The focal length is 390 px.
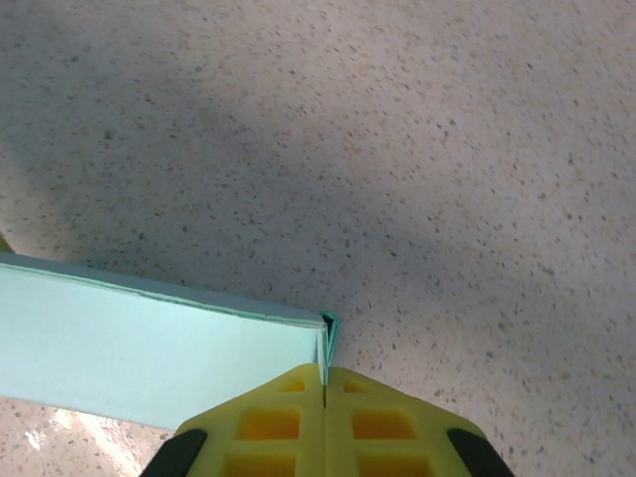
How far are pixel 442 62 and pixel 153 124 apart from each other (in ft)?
0.642

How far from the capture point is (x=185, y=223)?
0.775 ft

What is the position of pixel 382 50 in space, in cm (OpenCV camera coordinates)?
(4.2, -13.0, 26.2)

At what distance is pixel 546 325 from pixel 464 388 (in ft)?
0.199

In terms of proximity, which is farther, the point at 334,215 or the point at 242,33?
the point at 242,33

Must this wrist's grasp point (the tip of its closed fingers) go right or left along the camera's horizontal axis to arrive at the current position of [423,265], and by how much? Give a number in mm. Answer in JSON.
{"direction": "right", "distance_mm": 60}

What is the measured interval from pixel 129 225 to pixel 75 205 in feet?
0.124

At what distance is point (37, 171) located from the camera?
0.799 feet

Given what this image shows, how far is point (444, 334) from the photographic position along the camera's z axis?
22.2 centimetres

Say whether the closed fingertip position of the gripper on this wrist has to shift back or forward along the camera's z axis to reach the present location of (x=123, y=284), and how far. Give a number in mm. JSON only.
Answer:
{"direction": "forward", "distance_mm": 19}

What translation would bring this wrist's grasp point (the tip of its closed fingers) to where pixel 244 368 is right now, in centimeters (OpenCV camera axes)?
(-2.2, 0.0, 1.5)

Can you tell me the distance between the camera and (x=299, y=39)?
10.38 inches

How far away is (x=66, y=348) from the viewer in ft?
0.360

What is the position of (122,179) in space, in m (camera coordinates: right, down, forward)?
(-0.123, -0.040, 0.242)

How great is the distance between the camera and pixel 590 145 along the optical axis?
24.7 cm

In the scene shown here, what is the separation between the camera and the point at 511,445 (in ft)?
0.688

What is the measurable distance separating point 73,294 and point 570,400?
0.246 meters

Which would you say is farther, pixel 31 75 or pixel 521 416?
pixel 31 75

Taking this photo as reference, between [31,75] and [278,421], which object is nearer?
[278,421]

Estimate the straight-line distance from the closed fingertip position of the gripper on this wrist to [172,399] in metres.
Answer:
0.047

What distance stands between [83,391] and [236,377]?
0.045m

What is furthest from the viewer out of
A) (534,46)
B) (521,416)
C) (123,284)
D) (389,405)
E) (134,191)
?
(534,46)

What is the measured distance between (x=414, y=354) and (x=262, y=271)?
0.326 ft

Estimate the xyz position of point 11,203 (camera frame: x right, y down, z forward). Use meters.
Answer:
(-0.191, -0.024, 0.239)

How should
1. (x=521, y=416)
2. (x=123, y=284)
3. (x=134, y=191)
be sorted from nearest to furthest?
(x=123, y=284) → (x=521, y=416) → (x=134, y=191)

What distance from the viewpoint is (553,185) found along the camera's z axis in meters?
0.241

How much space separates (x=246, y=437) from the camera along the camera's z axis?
0.227 feet
